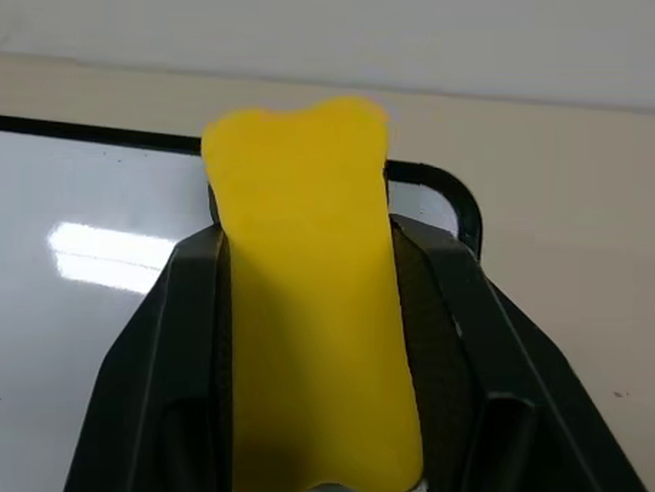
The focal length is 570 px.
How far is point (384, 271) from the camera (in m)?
0.091
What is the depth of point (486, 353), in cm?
6.5
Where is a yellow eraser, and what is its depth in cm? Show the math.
Position in the image: (313, 334)
Edge pixels: (295, 111), (329, 482)
Apparent size = √((329 - 295)² + (482 - 111)²) = 373 px
Real size ≈ 6.3 cm
Depth = focal length × real size / apparent size = 570 × 6.3 / 373 = 9.6 cm
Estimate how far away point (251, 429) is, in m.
0.086
